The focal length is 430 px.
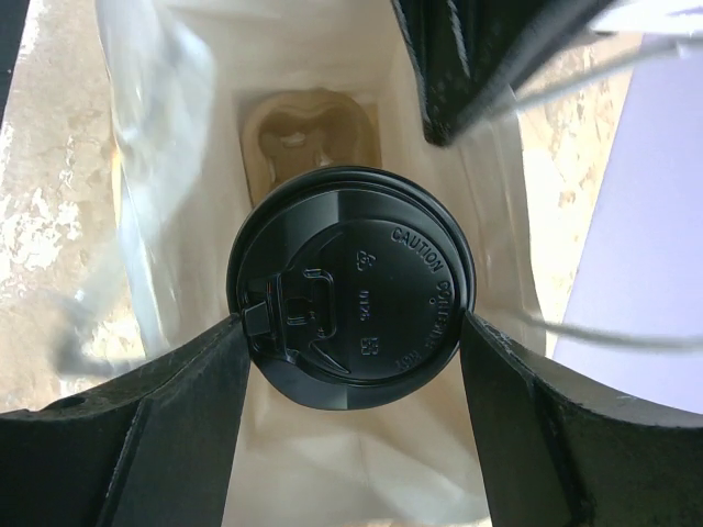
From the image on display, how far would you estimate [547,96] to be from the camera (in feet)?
1.875

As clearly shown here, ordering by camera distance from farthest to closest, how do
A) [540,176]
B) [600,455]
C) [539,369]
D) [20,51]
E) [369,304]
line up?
1. [540,176]
2. [20,51]
3. [369,304]
4. [539,369]
5. [600,455]

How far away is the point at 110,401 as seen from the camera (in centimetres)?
7.4

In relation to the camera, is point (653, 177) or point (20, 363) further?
point (653, 177)

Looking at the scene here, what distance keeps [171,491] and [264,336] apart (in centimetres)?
6.2

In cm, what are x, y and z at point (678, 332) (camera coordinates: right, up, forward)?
(40.3, -7.8, 54.0)

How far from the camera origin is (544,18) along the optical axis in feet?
0.362

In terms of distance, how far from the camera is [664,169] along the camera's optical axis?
59.1cm

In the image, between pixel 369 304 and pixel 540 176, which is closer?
pixel 369 304

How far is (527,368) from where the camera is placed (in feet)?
0.308

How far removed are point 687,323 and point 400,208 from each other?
56.5cm

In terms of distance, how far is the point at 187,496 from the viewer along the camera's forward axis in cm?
9.1

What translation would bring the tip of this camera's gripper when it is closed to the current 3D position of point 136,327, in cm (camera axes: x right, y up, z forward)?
(-19.3, -3.2, 22.5)

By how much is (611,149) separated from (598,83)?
0.102 m

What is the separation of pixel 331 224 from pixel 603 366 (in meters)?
0.606

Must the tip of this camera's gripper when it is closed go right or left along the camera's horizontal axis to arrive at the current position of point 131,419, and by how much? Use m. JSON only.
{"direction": "left", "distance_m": 0.036}

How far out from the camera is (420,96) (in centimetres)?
16.6

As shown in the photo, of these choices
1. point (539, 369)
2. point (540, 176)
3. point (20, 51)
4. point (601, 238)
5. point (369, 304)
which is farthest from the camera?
point (601, 238)

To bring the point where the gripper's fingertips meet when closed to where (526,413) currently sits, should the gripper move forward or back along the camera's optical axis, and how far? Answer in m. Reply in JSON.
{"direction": "back", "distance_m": 0.061}

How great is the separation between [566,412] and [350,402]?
91 millimetres

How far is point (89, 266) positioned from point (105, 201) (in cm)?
5.4

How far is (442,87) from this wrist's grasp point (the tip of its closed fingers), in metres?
0.089

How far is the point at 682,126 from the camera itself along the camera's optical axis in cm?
58.3

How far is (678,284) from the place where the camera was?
0.550m

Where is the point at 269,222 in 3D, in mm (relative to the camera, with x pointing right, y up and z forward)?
(-29, 15, 137)

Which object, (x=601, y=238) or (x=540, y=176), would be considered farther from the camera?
(x=601, y=238)

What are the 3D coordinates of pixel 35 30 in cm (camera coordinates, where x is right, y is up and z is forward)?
(-23.4, 17.3, 30.8)
